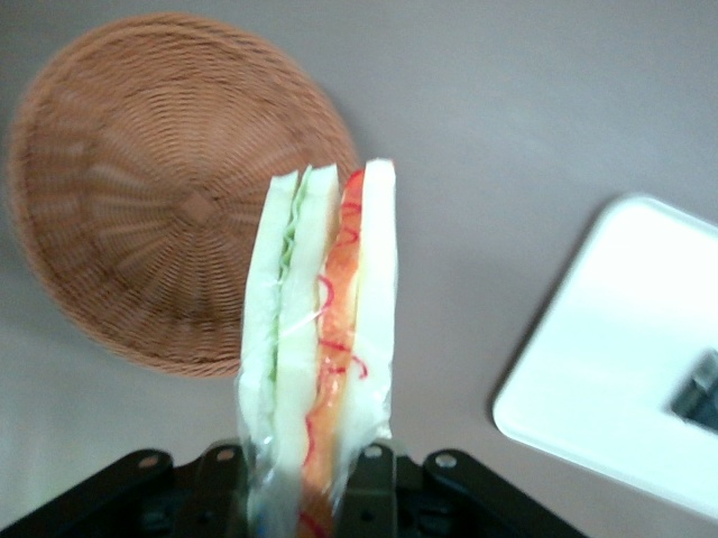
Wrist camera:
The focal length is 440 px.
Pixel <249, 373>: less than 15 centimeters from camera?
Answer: Yes
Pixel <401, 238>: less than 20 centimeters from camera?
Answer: No
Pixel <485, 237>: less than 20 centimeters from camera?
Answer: No
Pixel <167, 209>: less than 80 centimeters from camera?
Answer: Yes
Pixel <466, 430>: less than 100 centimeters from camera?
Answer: Yes
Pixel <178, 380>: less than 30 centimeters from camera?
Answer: No
